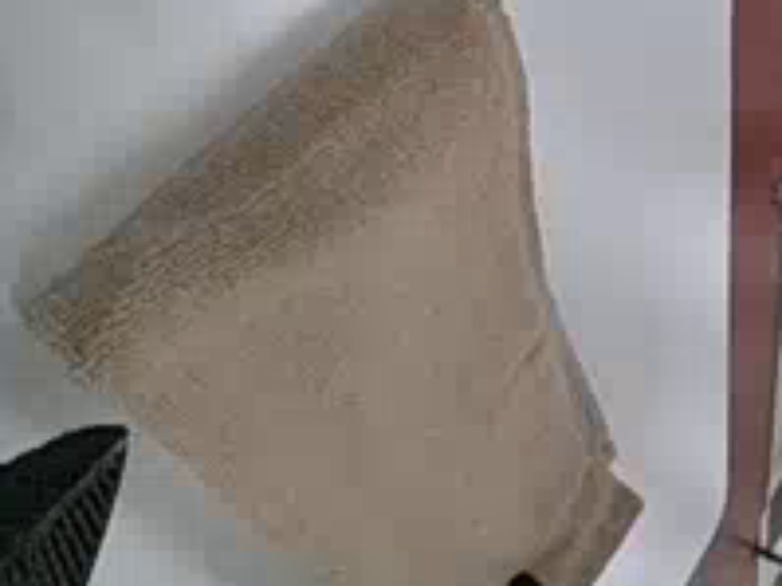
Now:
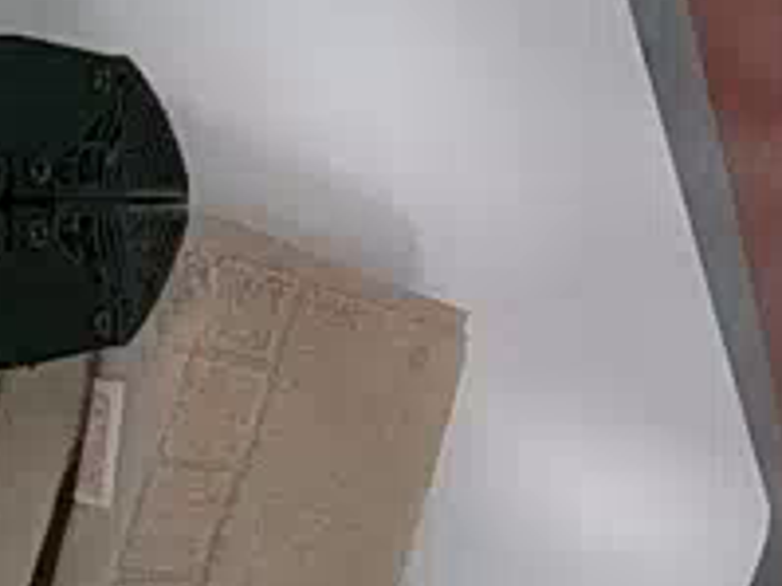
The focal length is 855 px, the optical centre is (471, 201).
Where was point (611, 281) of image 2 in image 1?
[670, 230]
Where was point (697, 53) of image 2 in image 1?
hidden
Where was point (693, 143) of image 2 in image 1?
hidden
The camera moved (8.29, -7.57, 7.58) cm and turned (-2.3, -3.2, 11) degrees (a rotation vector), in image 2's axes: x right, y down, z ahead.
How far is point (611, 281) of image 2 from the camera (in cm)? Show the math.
Match in image 1: (670, 230)
Lens distortion: small
Without the rotation = (670, 230) rotated by (2.3, 3.2, -11) degrees = (719, 152)
Shift in y = 152 - 281 = -129 px
Pixels from centre = 152 - 201 = -49 px
Depth = (focal length * move down - pixels from centre * move ahead) / shift = (855 * (-7.57) - (-49) * 7.58) / (-129) = (-6472.35 - (-371.42)) / (-129) = -6100.93 / (-129) = 47.3 cm
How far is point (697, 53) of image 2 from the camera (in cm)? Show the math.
Match in image 1: hidden, so can't triangulate
Depth ~ 247.2 cm
